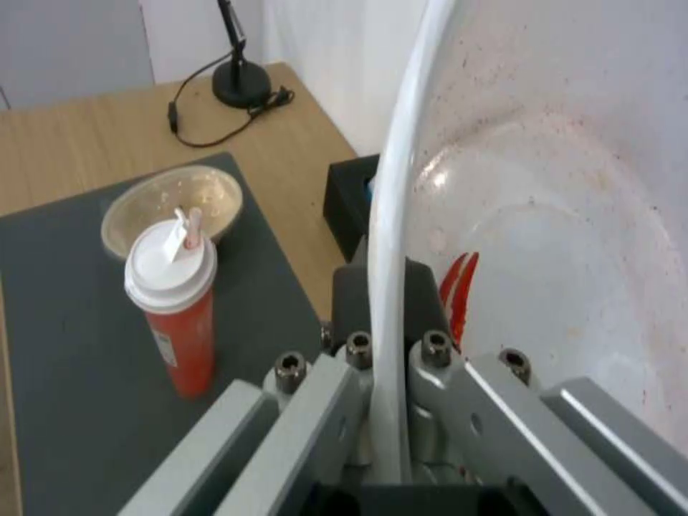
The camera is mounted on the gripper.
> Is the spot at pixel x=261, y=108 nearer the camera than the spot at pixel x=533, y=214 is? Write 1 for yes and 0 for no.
0
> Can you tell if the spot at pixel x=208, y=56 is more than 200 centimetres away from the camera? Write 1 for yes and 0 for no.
0
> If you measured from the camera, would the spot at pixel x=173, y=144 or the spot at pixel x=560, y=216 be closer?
The spot at pixel x=560, y=216.
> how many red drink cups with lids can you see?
just one
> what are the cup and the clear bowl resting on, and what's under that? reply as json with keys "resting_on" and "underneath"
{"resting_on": "dark grey mat", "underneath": "light wooden table"}
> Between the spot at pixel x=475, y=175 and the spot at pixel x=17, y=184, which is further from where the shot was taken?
The spot at pixel x=17, y=184.
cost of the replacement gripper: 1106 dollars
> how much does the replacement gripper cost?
1106 dollars
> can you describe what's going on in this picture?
a metal gripper is holding the rim of a big white container that has reddish stains and a red smear inside. to the left, a red cup with a white lid and a clear bowl sit on a dark mat on a wooden table. at the back there's a black stand with a cable, near a pale wall.
